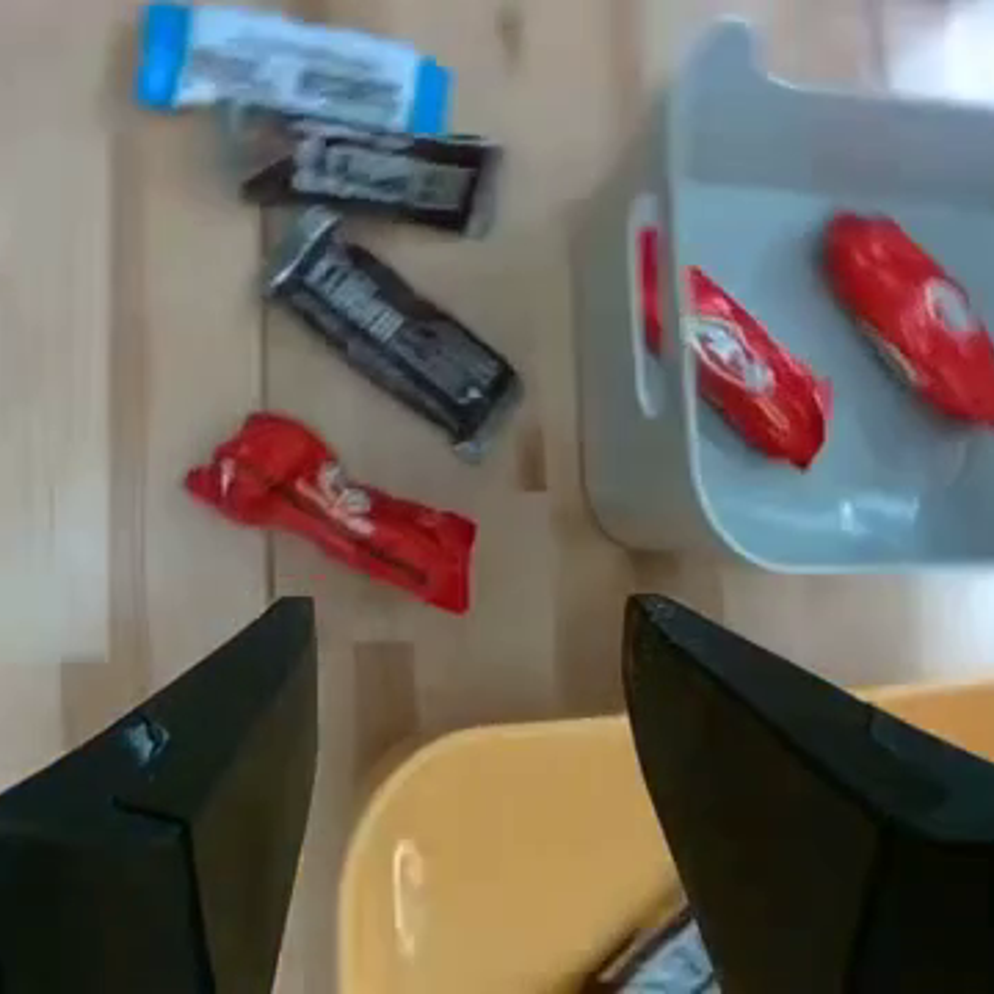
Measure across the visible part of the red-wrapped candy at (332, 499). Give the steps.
Real span ~ 7.6 cm
Endpoints: (216, 450), (470, 557)
Span in the image = sqrt((470 - 216)**2 + (557 - 450)**2) = 276 px
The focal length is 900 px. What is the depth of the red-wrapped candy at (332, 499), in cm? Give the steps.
Distance from the camera = focal length * real span / span in the image = 900 * 7.6 / 276 = 24.8 cm
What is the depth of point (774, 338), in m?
0.30
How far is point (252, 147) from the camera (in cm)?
26.2
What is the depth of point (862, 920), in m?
0.06
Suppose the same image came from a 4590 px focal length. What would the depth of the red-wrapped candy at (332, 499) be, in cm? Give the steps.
Distance from the camera = focal length * real span / span in the image = 4590 * 7.6 / 276 = 126.4 cm
